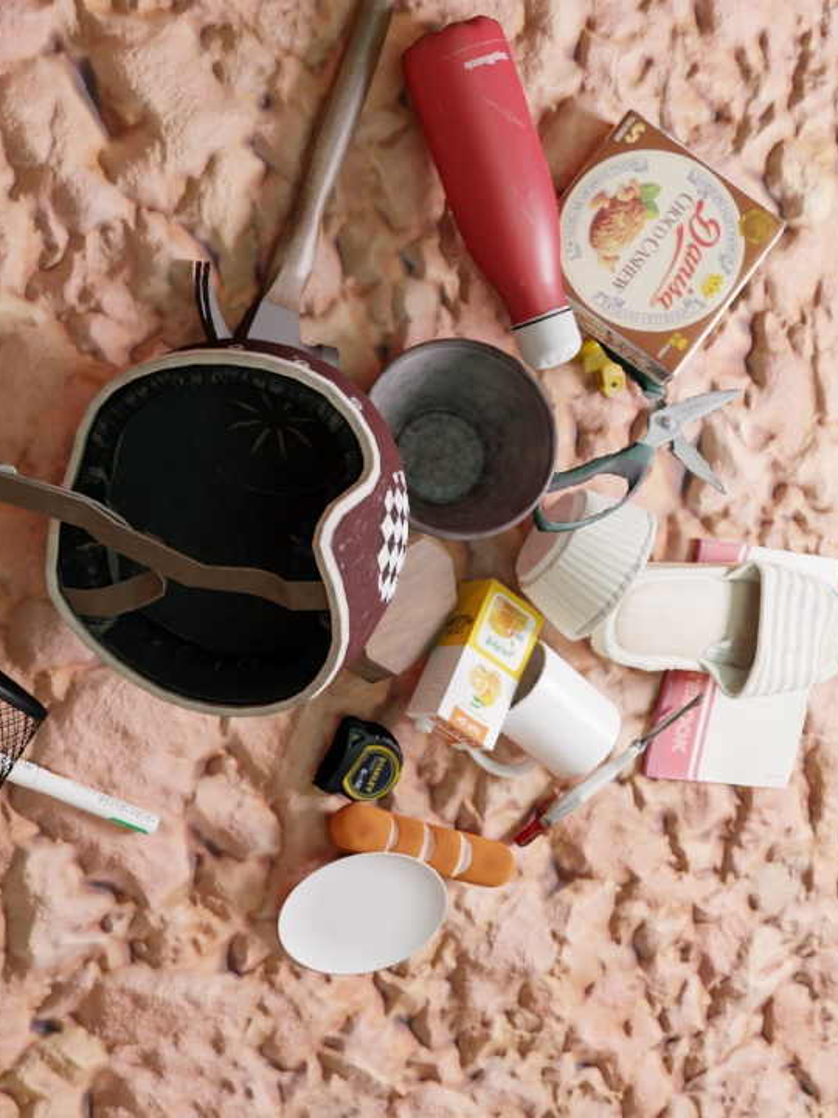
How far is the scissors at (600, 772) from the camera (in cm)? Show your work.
Opposite edges: (513, 844), (703, 699)
Physical span parallel to the image plane ≈ 19.1 cm
Apparent span = √((703 - 513)² + (844 - 699)²) = 239 px
Focal length ≈ 1420 px
Depth = focal length × physical span / apparent span = 1420 × 19.1 / 239 = 113.5 cm
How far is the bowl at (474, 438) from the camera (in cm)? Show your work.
Opposite edges: (462, 339), (462, 541)
Physical span parallel to the image plane ≈ 14.6 cm
Apparent span = 541 - 339 = 202 px
Depth = focal length × physical span / apparent span = 1420 × 14.6 / 202 = 102.6 cm
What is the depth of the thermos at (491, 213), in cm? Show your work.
Opposite edges: (444, 26), (558, 365)
Physical span parallel to the image plane ≈ 24.8 cm
Apparent span = √((558 - 444)² + (365 - 26)²) = 358 px
Depth = focal length × physical span / apparent span = 1420 × 24.8 / 358 = 98.4 cm
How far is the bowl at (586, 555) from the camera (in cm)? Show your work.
Opposite edges: (633, 503), (547, 621)
Physical span parallel to the image plane ≈ 11.1 cm
Apparent span = √((633 - 547)² + (621 - 503)²) = 146 px
Depth = focal length × physical span / apparent span = 1420 × 11.1 / 146 = 108.0 cm
